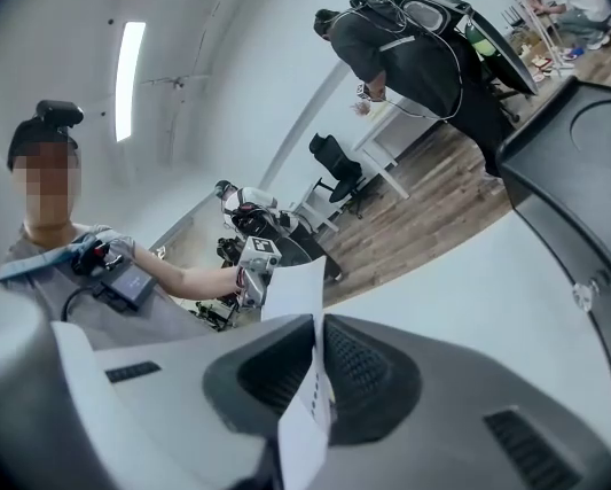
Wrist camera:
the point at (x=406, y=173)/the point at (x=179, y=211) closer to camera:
The point at (x=406, y=173).
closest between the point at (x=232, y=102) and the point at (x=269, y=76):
The point at (x=269, y=76).
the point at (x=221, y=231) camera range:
4.23 m.
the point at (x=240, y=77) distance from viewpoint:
1.66 m.
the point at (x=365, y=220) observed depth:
2.03 m.
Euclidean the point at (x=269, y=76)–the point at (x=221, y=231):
3.58 m.
